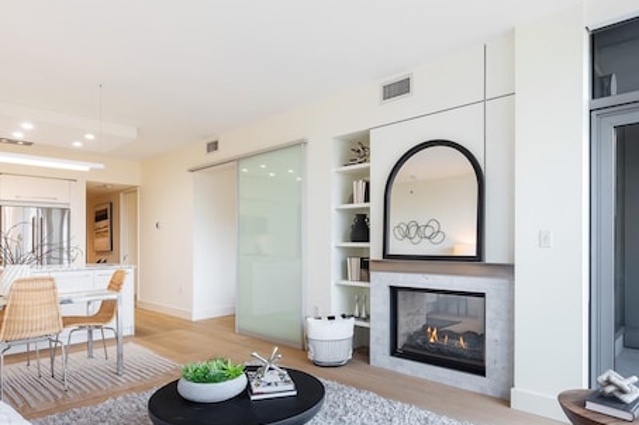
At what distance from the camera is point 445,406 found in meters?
3.03

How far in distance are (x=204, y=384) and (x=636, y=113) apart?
302 centimetres

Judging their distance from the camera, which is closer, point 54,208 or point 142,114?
point 142,114

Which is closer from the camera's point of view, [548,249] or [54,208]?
[548,249]

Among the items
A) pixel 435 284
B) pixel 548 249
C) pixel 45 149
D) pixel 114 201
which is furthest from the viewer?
pixel 114 201

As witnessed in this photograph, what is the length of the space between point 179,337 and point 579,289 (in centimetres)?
438

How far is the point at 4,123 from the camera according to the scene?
4794 millimetres

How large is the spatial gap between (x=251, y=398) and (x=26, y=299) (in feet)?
7.37

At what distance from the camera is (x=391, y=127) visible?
13.5ft

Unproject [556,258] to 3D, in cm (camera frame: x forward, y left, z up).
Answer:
(290, -159, -31)

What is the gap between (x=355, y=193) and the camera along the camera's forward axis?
453 cm

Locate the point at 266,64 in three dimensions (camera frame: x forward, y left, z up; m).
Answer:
(3.87, 0.46, 1.29)

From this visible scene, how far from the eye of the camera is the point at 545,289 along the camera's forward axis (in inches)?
116

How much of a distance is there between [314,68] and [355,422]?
2.95 meters

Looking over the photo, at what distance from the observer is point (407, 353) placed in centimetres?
390

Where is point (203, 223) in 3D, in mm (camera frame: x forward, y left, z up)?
(6608, 1779, -173)

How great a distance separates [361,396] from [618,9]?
3.07m

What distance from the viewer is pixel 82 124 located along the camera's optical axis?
17.1 feet

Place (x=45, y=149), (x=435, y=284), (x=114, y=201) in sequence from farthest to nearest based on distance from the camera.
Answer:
(x=114, y=201) → (x=45, y=149) → (x=435, y=284)

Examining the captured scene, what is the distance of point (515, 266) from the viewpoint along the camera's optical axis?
3093mm

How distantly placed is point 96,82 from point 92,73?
21 centimetres

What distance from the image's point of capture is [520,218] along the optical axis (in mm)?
3091
